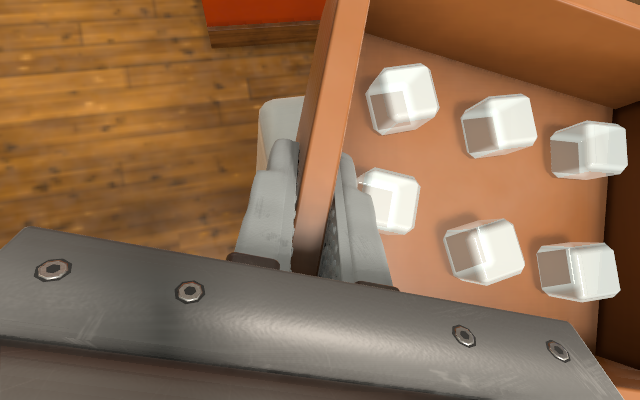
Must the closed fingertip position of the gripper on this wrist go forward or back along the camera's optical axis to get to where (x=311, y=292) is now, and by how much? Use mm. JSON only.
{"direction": "back", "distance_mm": 88}

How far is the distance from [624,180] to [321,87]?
7.65 inches

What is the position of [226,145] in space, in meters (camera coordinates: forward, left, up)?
(1.112, 0.299, 0.174)

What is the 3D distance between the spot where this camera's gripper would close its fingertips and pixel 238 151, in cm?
100.9

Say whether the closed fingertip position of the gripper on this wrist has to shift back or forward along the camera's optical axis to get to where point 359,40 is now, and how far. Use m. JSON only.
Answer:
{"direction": "back", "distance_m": 0.029}

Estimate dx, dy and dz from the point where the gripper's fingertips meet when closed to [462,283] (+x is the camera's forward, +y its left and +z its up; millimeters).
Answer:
(32, -80, -59)

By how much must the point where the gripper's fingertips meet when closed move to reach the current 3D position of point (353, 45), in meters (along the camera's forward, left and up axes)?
(-0.029, -0.016, 0.039)

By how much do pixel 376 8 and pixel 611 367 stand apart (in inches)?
8.02

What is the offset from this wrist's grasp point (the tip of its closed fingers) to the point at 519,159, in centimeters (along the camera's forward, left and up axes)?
(4.6, -11.8, 0.8)

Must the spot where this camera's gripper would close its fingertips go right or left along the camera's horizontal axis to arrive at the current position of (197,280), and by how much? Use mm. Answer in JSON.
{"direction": "left", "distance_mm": 16}

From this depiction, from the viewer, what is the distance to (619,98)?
20.1 cm

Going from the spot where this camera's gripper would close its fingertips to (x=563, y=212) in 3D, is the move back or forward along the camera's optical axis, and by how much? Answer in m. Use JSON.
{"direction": "forward", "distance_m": 0.048}

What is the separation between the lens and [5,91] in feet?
3.31

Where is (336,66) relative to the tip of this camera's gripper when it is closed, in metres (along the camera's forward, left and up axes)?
(-0.032, -0.010, 0.031)

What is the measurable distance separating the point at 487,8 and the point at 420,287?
0.13 m

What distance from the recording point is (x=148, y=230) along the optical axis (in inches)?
41.00

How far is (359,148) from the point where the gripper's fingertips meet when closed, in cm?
4.0

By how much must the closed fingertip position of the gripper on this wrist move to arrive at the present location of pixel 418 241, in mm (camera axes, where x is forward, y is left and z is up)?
(29, -56, -37)

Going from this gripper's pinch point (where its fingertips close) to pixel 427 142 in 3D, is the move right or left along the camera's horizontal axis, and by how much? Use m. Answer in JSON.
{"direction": "right", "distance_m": 0.063}

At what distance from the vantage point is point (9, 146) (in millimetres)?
996
